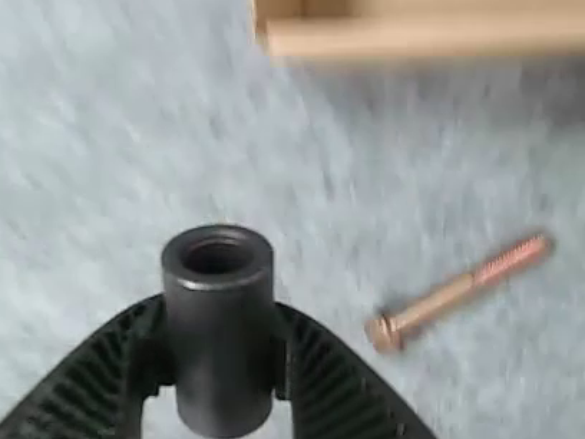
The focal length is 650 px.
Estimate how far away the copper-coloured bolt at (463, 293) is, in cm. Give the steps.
Physical size ≈ 7.3 cm
Opposite edges: (372, 341), (551, 247)
Size in pixels = sqrt((551 - 372)^2 + (341 - 247)^2) = 202 px
Distance = focal length * physical size / size in pixels = 650 * 7.3 / 202 = 23.5 cm
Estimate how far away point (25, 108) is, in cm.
27.7
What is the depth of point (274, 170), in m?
0.251
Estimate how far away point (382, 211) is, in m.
0.244
